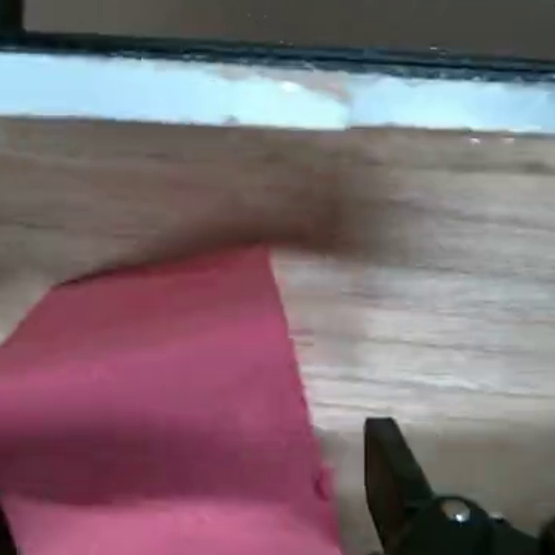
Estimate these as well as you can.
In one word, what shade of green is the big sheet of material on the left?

Pink

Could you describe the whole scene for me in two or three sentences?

A large pinkish-red piece of material fills the lower left, lying over or held above a light wood-grain surface. Across the top runs a pale bluish-white strip with a dark edge and a brownish-grey area beyond it. A black mechanical part with a shiny screw pokes in at the lower right, and the image is somewhat blurry.

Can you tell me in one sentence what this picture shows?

A pinkish-red sheet of soft-looking material sits over a wood-grain surface, with a black gripper part at the lower right and a pale strip along the top.

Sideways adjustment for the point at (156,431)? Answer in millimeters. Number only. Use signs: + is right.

-7

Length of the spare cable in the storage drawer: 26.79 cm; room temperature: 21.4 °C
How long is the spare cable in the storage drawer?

26.79 cm

